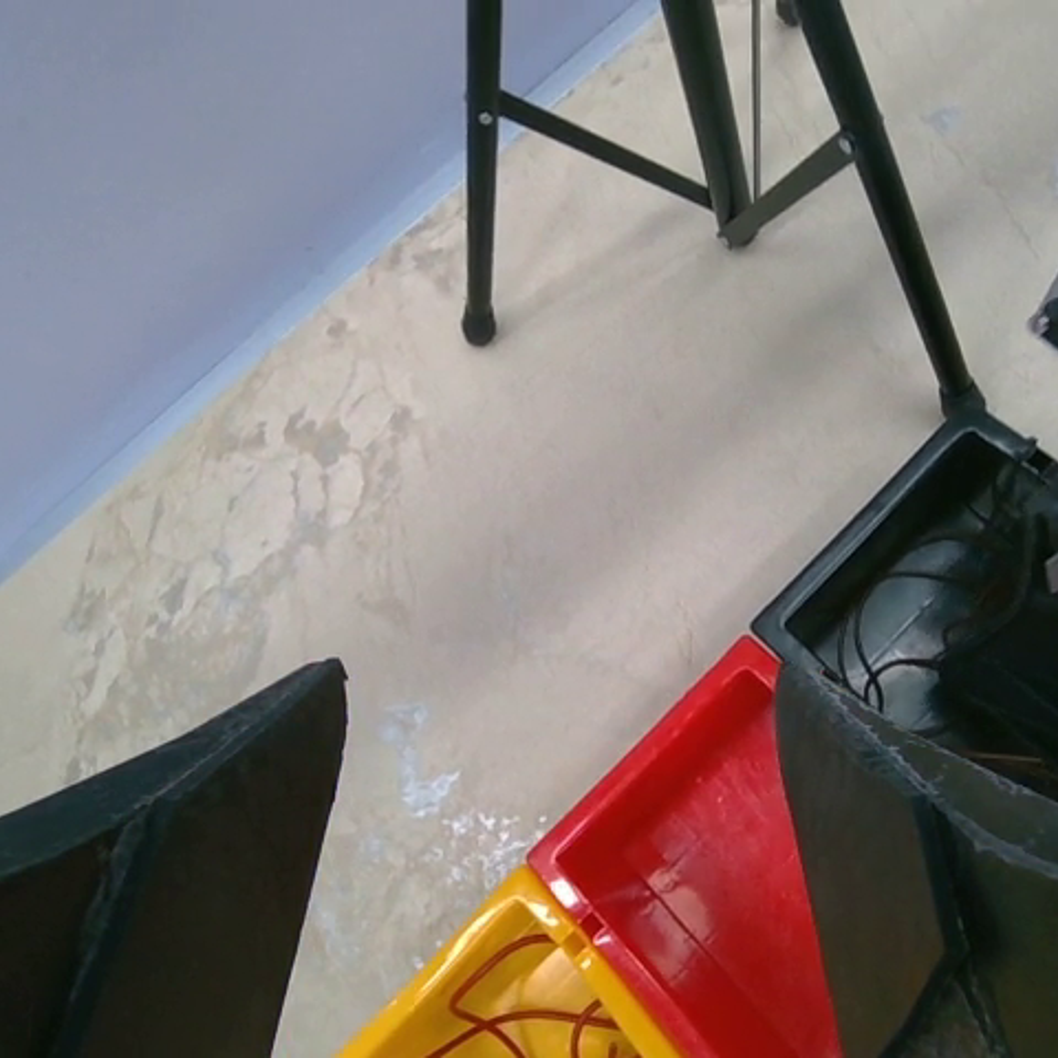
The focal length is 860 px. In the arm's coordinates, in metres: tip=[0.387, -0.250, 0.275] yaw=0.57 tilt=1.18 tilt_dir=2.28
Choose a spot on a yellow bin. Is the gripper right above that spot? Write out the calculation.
Yellow bin: at (519, 986)
Going straight down, the gripper lands at: (756, 762)
Error right in the picture: about -0.109 m
Error up in the picture: about -0.095 m
Picture right, in the arm's axes = (cos(yaw), sin(yaw)) = (cos(0.57), sin(0.57)) = (0.842, 0.540)
Picture up, in the arm's axes = (-sin(yaw), cos(yaw)) = (-0.540, 0.842)
Move = error right * picture right + error up * picture up = -0.109 * (0.842, 0.540) + (-0.095) * (-0.540, 0.842) = (-0.040, -0.139) m
Goal = tip + move = (0.387, -0.250) + (-0.040, -0.139) = (0.347, -0.389) m
Length of the move = sqrt((-0.040)^2 + (-0.139)^2) = 0.145 m
Lined up (within 0.02 m)? 0.145 >= 0.02, so no
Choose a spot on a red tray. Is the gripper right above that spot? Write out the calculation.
Red tray: at (675, 865)
Going straight down, the gripper lands at: (756, 762)
Error right in the picture: about -0.037 m
Error up in the picture: about -0.044 m
Picture right, in the arm's axes = (cos(yaw), sin(yaw)) = (cos(0.57), sin(0.57)) = (0.842, 0.540)
Picture up, in the arm's axes = (-sin(yaw), cos(yaw)) = (-0.540, 0.842)
Move = error right * picture right + error up * picture up = -0.037 * (0.842, 0.540) + (-0.044) * (-0.540, 0.842) = (-0.007, -0.057) m
Goal = tip + move = (0.387, -0.250) + (-0.007, -0.057) = (0.380, -0.307) m
Length of the move = sqrt((-0.007)^2 + (-0.057)^2) = 0.057 m
Lined up (within 0.02 m)? 0.057 >= 0.02, so no
